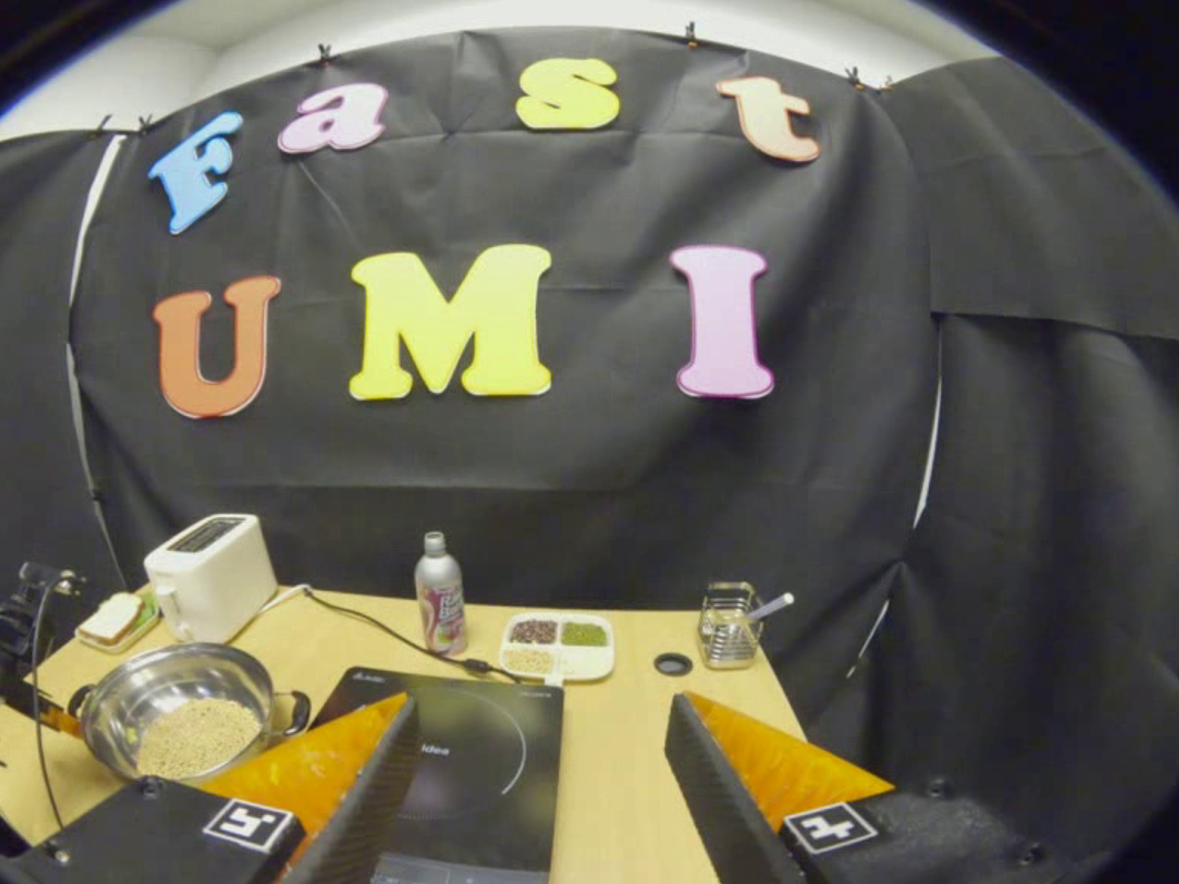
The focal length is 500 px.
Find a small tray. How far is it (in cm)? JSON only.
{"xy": [547, 659], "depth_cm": 63.6}
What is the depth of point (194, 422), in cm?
79.7
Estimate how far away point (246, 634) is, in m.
0.67
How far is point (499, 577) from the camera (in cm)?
87.6
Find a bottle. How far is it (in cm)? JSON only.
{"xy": [438, 574], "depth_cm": 62.1}
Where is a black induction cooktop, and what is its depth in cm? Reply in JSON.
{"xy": [465, 861], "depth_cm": 29.4}
